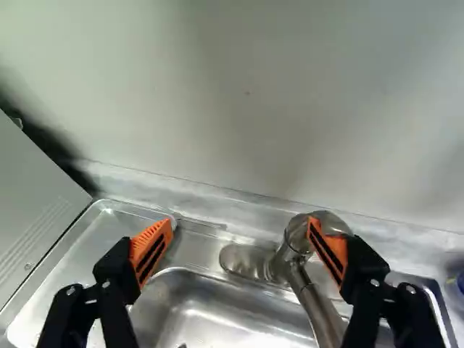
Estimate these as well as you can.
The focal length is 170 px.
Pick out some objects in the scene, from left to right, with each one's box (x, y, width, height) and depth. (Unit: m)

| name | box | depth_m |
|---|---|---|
| stainless steel sink | [0, 199, 457, 149] | 0.462 |
| metal faucet | [220, 211, 132, 137] | 0.250 |

